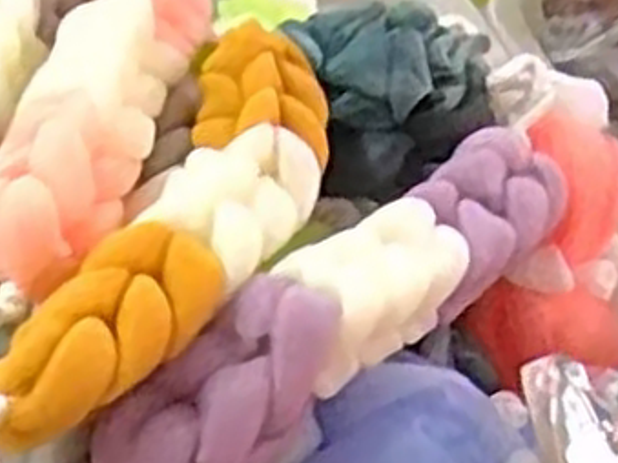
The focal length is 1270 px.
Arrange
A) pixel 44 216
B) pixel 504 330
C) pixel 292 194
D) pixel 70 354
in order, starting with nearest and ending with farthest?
1. pixel 70 354
2. pixel 44 216
3. pixel 292 194
4. pixel 504 330

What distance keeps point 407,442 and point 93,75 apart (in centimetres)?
20.9

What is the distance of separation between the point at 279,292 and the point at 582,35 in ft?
1.36

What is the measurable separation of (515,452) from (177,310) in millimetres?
157

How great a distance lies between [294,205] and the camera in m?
0.54

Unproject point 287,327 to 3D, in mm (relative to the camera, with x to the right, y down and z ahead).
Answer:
(-8, 36, 476)

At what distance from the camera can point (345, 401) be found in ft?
1.67

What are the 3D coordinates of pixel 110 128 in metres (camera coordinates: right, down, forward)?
(-0.083, -0.043, 0.533)

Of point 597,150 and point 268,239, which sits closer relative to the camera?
point 268,239

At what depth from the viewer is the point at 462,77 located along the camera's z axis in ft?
2.07

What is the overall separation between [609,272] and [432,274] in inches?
6.27

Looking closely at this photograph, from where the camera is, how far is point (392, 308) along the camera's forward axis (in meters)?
0.50

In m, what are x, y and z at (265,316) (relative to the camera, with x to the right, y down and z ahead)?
(-0.017, 0.032, 0.478)

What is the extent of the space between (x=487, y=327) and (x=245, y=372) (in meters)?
0.17

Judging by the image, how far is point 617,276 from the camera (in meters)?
0.64

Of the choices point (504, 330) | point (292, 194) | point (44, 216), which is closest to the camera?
point (44, 216)

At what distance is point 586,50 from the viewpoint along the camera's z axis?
0.82 metres

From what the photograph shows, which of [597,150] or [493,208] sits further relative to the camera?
[597,150]

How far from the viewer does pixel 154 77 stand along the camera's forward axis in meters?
0.58

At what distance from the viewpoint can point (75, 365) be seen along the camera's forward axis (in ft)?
1.42

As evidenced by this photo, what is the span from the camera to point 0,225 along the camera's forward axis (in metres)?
0.49

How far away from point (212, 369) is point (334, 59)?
0.22m

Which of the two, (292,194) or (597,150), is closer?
(292,194)
